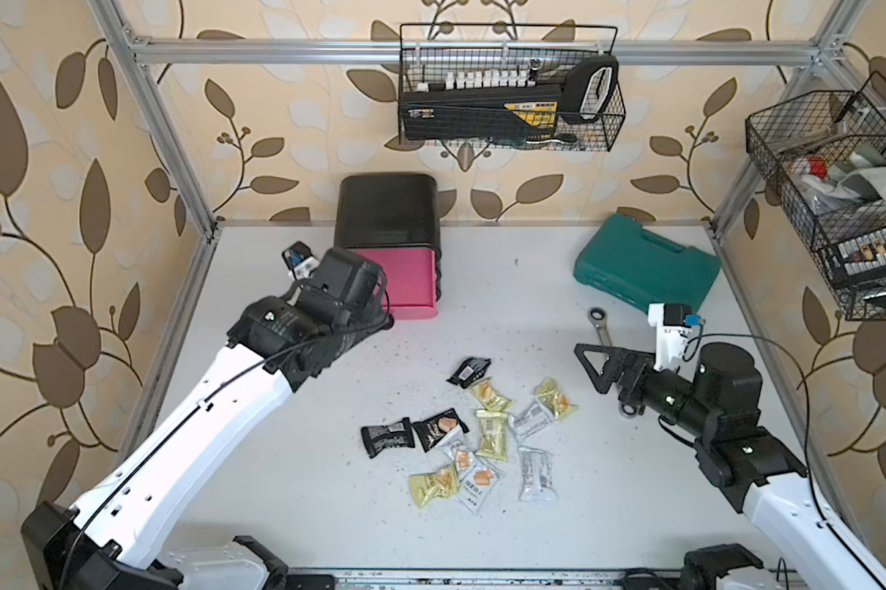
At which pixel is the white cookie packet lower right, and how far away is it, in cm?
(537, 485), 84.6 cm
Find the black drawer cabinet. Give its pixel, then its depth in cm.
(376, 210), 107.3 cm
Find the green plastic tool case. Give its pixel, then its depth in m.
(633, 263), 1.089 m
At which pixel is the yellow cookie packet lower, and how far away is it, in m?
(425, 487), 0.837 m
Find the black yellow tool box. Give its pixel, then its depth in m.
(545, 109), 0.833 m
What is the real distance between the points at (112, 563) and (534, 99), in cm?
75.5
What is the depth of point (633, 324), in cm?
105.3
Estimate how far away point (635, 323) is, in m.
1.06
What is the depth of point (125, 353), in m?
0.97
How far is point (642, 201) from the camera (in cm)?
122.1
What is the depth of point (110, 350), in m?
0.93
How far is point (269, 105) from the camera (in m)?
1.03
